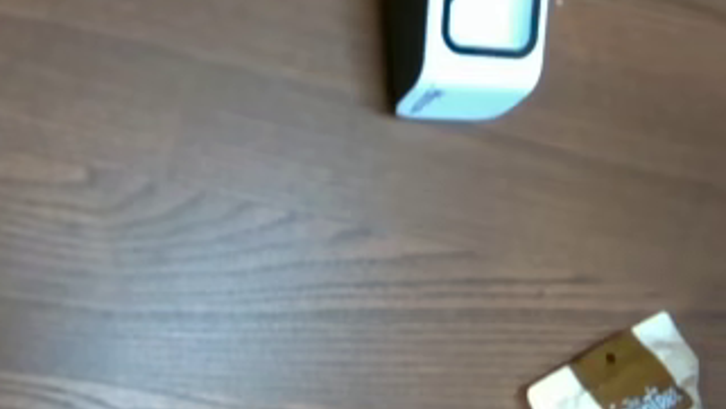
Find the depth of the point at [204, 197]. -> The depth is 45.2 centimetres.
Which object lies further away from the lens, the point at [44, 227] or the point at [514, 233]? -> The point at [514, 233].
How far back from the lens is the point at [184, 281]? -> Maybe 43.6 centimetres.
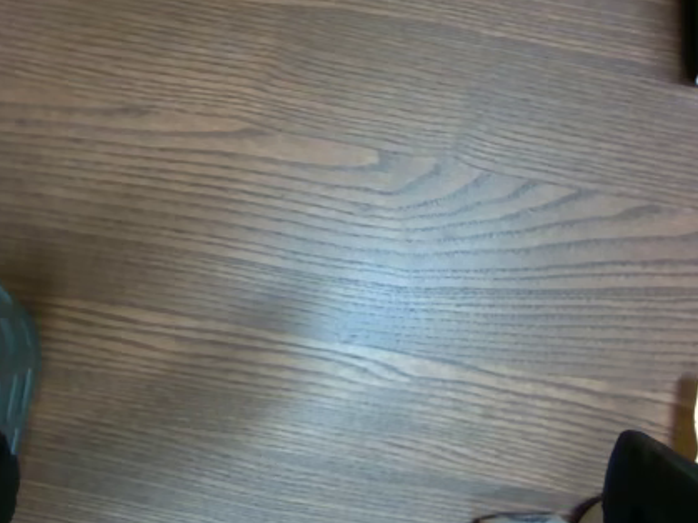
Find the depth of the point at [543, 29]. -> The depth is 37.3 centimetres.
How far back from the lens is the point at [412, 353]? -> Maybe 34.4 centimetres.
